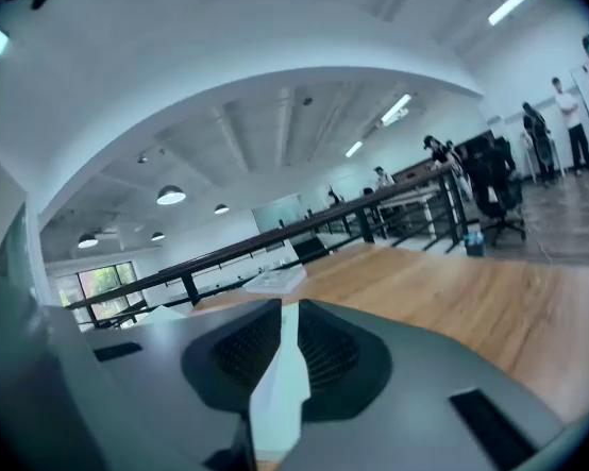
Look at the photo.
Out of the spot at 169,162 and the spot at 370,83, the one further from the camera is the spot at 169,162.
The spot at 247,148 sits 443 cm from the camera.
Depth-wise, of the spot at 329,158 and the spot at 223,145, the nearer is the spot at 223,145.
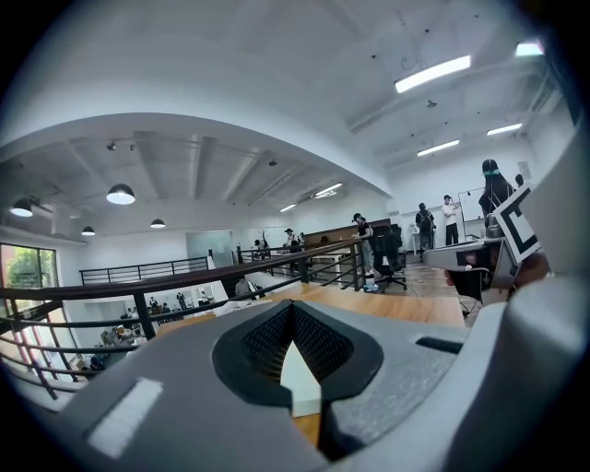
Out of the spot at 336,134 and the spot at 406,299, the one further from the camera is the spot at 336,134.
The spot at 417,265 sits 283 cm from the camera.
Depth-wise, of the spot at 411,244 and the spot at 371,239, the nearer is the spot at 371,239.
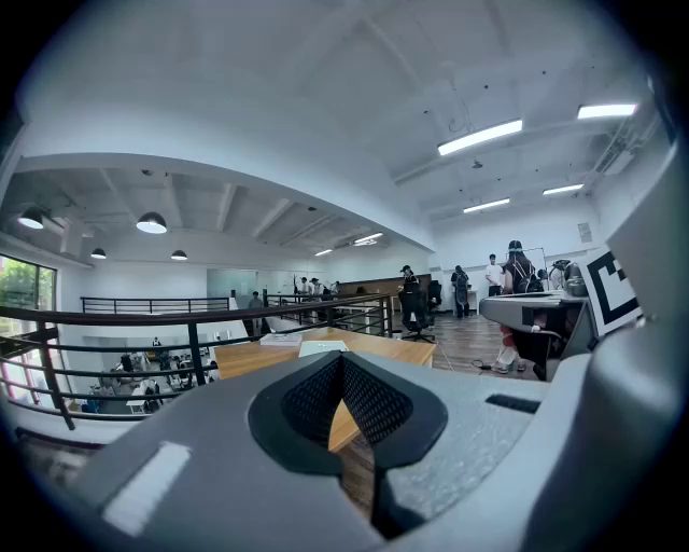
Out of the spot at 294,136 and the spot at 466,167, the one further from the camera is the spot at 466,167.
The spot at 300,337 sits 111 cm from the camera.
Depth-wise, of the spot at 461,306 and the spot at 399,174, the nearer is the spot at 399,174.
